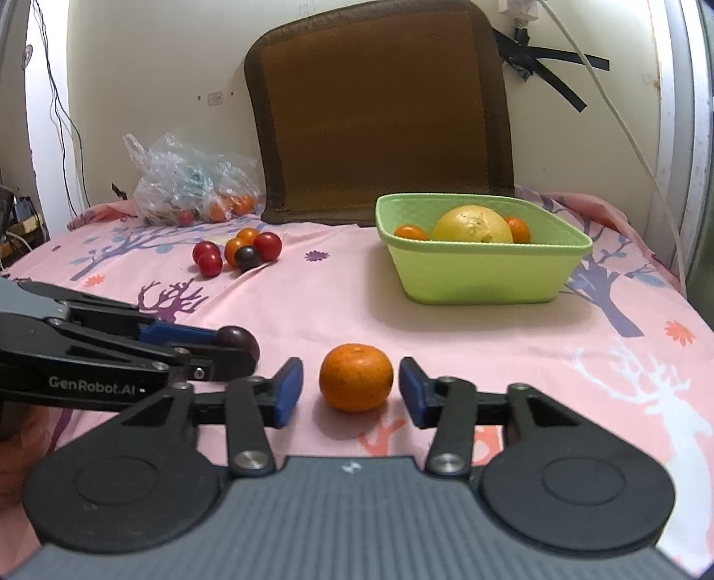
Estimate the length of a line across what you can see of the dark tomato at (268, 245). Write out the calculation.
Real span: about 3.0 cm
Endpoints: (260, 233), (277, 258)
Span in the image = sqrt((277 - 260)^2 + (258 - 233)^2) = 30 px
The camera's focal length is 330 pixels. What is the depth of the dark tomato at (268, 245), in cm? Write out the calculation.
Distance from the camera = focal length * real span / span in the image = 330 * 3.0 / 30 = 33.0 cm
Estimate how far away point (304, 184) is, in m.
0.52
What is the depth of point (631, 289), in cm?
23.3
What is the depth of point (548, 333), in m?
0.20
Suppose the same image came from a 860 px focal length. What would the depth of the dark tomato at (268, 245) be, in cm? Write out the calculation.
Distance from the camera = focal length * real span / span in the image = 860 * 3.0 / 30 = 86.0 cm
